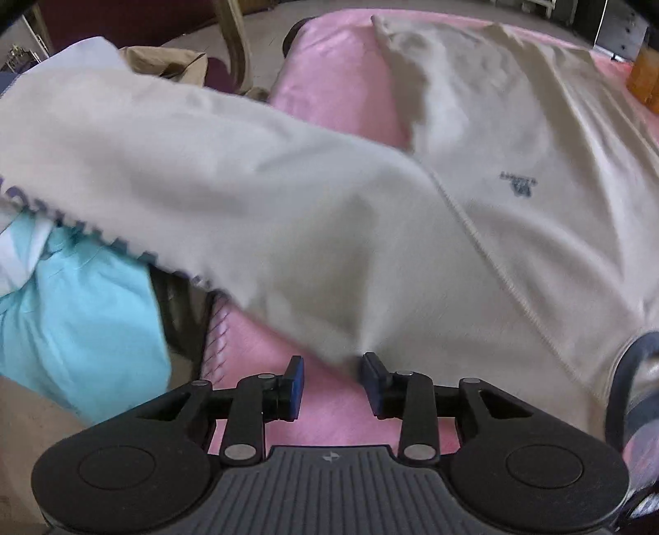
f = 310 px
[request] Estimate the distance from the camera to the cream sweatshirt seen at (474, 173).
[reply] 20.3 cm
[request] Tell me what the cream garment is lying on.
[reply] The cream garment is lying on a pink surface.
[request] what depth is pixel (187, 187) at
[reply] 14.9 cm
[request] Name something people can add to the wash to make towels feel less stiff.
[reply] People can add a little white vinegar to the rinse to make towels feel less stiff.
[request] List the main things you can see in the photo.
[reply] There is a cream garment, a pink padded surface, a bright blue cloth, a dark-rimmed round object, a curved chair arm and a black gripper.
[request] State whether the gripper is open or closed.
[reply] The gripper is open, with a gap between its two fingers.
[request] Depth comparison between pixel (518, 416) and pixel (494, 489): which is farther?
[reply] pixel (518, 416)
